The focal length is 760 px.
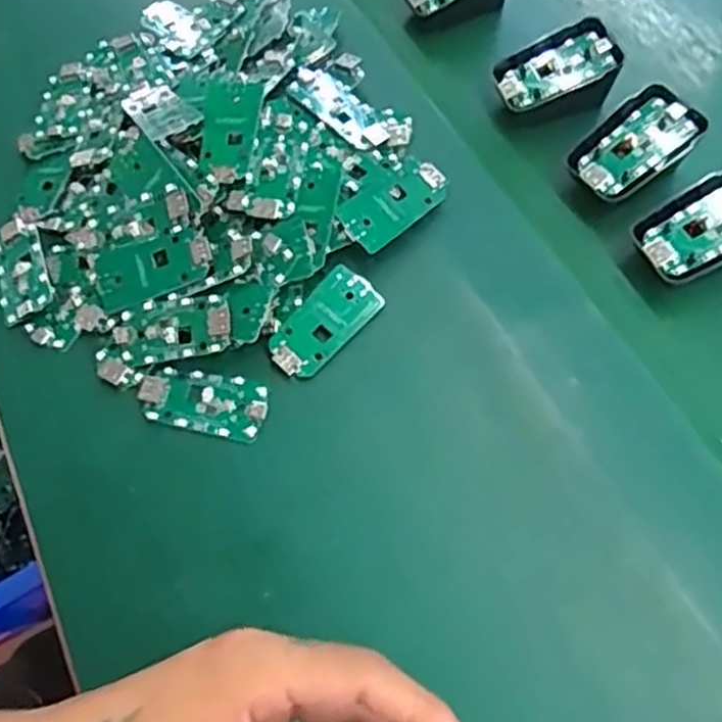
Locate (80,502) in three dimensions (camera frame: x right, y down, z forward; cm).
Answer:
(-13.3, 6.7, 35.5)

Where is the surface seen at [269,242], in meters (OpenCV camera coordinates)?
(-0.047, -0.061, 0.387)

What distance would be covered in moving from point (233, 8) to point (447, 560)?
36.7 centimetres

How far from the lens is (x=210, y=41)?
1.563 ft

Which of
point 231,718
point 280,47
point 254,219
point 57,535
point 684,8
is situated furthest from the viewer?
point 684,8

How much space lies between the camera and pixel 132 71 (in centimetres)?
45.8

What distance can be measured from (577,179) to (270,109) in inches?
6.85

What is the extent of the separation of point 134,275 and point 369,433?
147 millimetres

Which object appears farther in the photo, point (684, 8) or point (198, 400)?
point (684, 8)

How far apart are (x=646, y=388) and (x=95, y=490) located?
272 mm

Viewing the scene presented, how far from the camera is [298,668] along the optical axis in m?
0.238

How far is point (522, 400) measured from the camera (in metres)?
0.372

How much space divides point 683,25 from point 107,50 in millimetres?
374

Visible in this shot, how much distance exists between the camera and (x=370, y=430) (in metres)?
0.365

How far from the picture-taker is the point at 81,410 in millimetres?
379

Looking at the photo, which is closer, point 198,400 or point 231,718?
point 231,718

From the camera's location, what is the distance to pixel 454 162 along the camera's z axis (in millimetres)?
435

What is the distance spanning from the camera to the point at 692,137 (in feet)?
1.352

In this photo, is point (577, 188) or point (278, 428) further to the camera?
point (577, 188)

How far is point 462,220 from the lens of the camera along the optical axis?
16.26 inches

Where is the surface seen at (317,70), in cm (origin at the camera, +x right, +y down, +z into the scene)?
(-2.6, -17.0, 43.6)

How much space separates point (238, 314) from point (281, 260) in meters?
0.036

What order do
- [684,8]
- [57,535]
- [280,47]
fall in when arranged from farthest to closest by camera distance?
[684,8] > [280,47] > [57,535]
